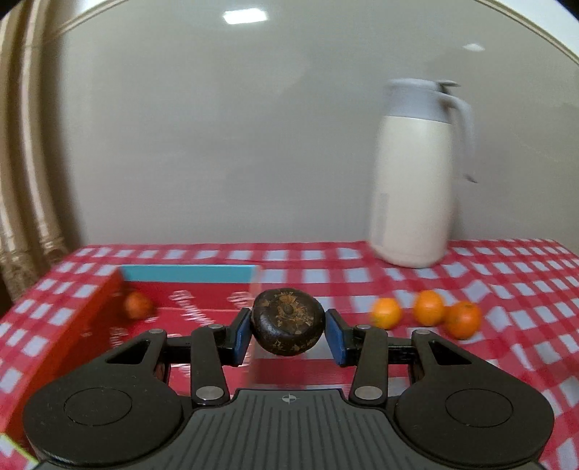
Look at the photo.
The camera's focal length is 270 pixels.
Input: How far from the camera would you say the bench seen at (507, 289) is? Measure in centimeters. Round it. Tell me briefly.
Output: Around 29 cm.
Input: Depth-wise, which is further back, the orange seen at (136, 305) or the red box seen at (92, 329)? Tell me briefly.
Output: The orange is the farther one.
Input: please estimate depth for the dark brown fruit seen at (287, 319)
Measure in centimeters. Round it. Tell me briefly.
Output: 13 cm.
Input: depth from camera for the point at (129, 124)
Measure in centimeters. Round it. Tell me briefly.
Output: 41 cm, roughly.
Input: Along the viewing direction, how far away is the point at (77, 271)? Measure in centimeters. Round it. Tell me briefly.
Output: The camera is 36 cm from the point at (77, 271).
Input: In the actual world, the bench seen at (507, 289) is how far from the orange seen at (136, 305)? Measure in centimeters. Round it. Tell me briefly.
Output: Close to 48 cm.
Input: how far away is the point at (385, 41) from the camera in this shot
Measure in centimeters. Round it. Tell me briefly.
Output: 34 cm, roughly.
